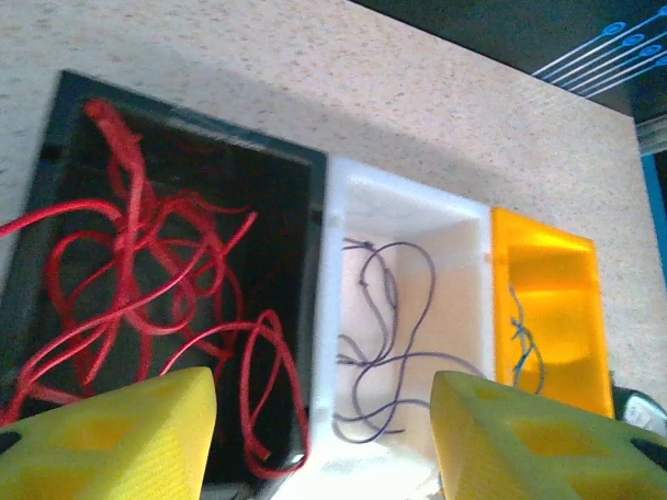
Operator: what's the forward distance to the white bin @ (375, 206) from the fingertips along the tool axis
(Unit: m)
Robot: about 0.166 meters
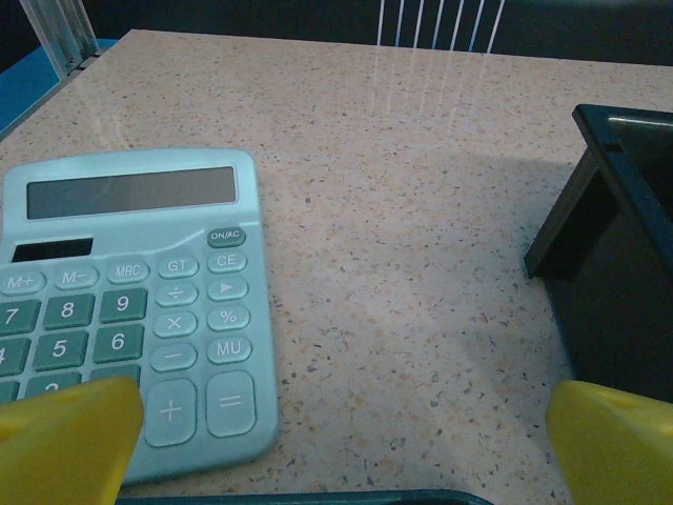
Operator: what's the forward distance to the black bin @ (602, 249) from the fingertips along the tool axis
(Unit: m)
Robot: about 0.079 meters
